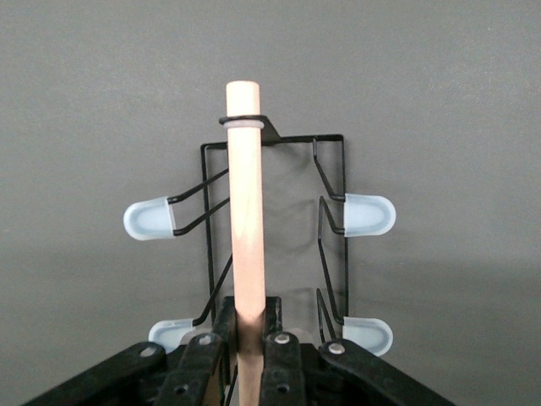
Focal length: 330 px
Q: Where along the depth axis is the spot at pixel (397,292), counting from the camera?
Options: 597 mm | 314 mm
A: 314 mm
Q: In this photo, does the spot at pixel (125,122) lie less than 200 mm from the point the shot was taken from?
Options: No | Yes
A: No
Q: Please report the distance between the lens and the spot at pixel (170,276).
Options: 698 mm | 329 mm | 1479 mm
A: 329 mm
